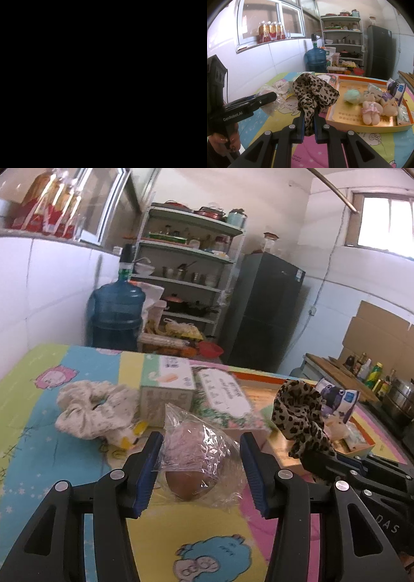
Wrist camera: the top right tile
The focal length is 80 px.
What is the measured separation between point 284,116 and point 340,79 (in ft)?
0.871

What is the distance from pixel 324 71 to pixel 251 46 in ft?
2.957

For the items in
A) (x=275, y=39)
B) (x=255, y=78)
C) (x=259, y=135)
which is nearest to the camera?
(x=259, y=135)

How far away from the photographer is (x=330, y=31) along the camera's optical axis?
1.560m

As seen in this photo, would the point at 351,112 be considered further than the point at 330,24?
No

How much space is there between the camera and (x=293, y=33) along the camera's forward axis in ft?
2.678

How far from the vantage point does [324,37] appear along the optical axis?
1.643m

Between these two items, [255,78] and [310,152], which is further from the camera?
[255,78]

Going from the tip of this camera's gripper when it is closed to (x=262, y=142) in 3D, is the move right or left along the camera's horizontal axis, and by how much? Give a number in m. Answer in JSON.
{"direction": "left", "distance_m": 0.044}

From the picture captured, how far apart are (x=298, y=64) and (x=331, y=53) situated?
0.689m

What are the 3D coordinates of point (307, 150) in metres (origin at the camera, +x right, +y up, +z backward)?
(-0.005, -0.130, -0.135)

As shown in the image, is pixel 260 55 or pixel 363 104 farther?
pixel 260 55

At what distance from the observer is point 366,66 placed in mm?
1676

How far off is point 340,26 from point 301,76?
7.420 ft

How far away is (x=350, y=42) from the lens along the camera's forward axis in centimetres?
157.8

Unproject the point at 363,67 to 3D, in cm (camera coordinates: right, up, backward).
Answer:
(144.1, 61.0, -172.5)

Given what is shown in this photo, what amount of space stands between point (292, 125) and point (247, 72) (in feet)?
1.540

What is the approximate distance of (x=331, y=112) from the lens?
19.9 centimetres

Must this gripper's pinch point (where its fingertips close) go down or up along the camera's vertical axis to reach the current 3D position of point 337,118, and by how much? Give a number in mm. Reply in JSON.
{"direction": "down", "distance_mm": 37}

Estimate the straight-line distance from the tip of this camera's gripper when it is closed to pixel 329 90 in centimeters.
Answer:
4.8

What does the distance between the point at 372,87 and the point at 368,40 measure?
6.946 feet

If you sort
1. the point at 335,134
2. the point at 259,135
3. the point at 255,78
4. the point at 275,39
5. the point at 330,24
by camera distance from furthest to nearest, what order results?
1. the point at 330,24
2. the point at 275,39
3. the point at 255,78
4. the point at 259,135
5. the point at 335,134

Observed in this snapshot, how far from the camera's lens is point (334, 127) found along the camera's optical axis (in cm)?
7.5

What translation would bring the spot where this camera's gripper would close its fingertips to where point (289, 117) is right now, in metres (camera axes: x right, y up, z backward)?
(-0.061, -0.045, -0.091)

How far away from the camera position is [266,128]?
7.58 inches

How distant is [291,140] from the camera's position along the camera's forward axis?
0.209 feet

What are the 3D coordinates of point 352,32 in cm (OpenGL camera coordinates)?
(107.6, 143.7, -137.6)
